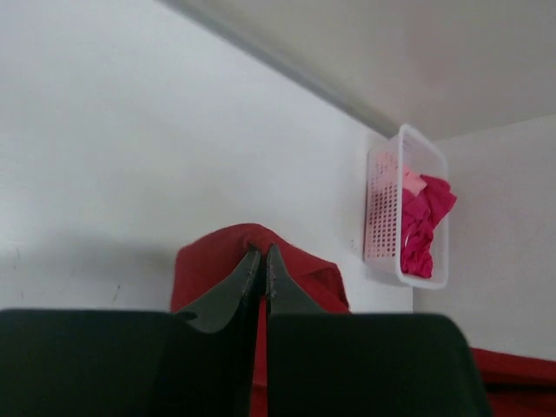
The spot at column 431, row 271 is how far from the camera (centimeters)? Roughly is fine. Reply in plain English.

The spot at column 431, row 271 lies at roughly 82 centimeters from the camera.

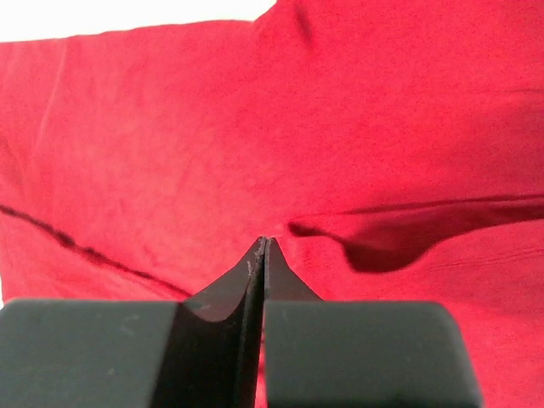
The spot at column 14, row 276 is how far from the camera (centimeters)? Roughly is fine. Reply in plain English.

The spot at column 14, row 276 lies at roughly 41 centimeters from the camera.

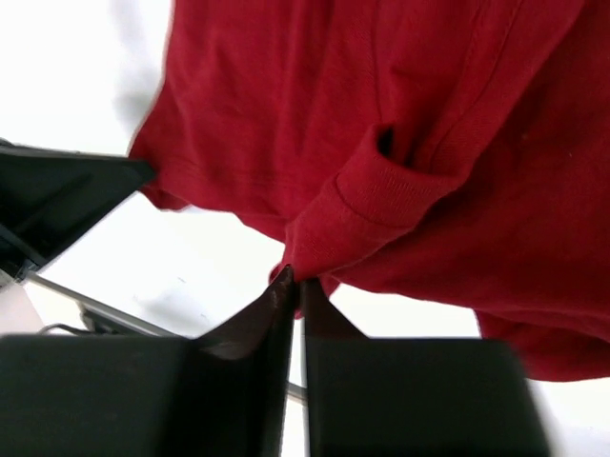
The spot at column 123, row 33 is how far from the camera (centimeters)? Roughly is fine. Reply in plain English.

The spot at column 123, row 33 lies at roughly 25 centimeters from the camera.

